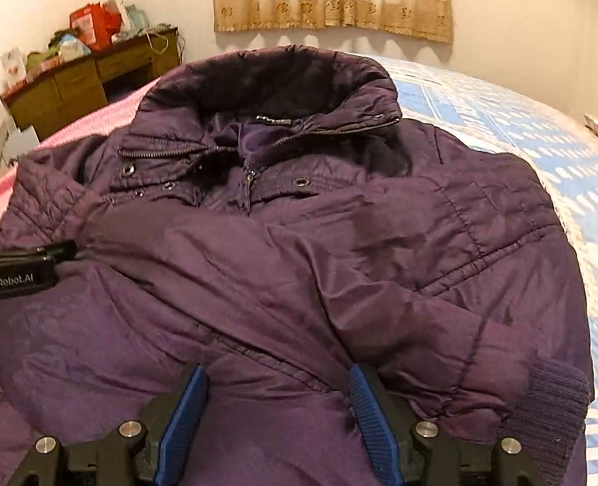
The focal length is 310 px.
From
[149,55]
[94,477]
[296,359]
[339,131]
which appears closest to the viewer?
[94,477]

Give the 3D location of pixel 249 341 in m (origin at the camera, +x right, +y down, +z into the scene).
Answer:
(-0.019, 0.038, 0.113)

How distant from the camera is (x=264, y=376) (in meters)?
0.105

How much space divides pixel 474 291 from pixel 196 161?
197 mm

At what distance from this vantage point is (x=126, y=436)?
0.190ft

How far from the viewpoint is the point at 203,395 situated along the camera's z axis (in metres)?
0.095

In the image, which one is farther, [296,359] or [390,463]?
[296,359]

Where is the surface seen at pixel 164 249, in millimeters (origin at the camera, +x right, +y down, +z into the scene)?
(-67, 2, 143)

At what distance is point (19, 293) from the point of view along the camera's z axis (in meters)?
0.133

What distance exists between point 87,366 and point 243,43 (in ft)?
7.406

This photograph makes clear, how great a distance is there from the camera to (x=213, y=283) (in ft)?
0.421

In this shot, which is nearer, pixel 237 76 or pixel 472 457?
pixel 472 457

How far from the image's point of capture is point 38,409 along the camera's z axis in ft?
0.272

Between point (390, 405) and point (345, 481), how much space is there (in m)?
0.029

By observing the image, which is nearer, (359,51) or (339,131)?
(339,131)

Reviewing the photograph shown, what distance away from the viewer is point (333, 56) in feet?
0.867

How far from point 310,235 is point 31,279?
0.176 m

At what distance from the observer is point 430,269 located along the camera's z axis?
127mm

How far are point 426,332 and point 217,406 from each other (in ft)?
0.267

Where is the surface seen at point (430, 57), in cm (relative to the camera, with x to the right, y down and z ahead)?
(84.5, -122.0, 156.9)

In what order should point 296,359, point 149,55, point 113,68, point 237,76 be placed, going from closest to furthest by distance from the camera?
1. point 296,359
2. point 237,76
3. point 113,68
4. point 149,55

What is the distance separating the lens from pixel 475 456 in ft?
0.187

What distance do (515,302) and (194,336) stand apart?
0.462 ft
